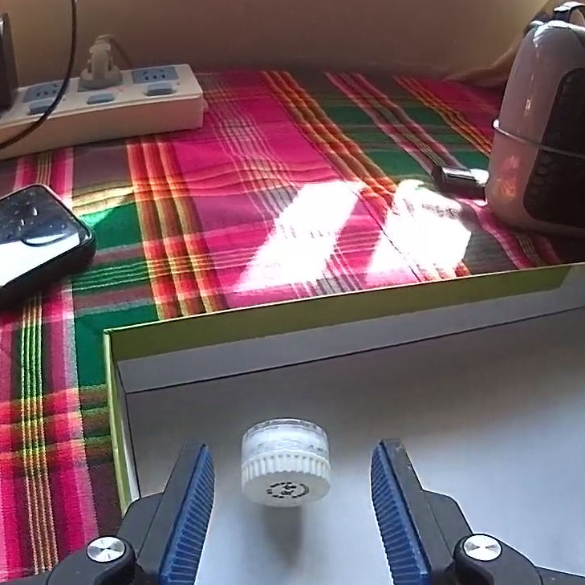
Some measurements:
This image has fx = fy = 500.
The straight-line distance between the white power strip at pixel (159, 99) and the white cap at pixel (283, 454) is 0.261 meters.
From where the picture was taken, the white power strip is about 0.297 meters away.
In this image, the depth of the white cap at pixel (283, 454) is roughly 0.138 meters.
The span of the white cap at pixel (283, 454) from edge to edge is 0.026 meters.
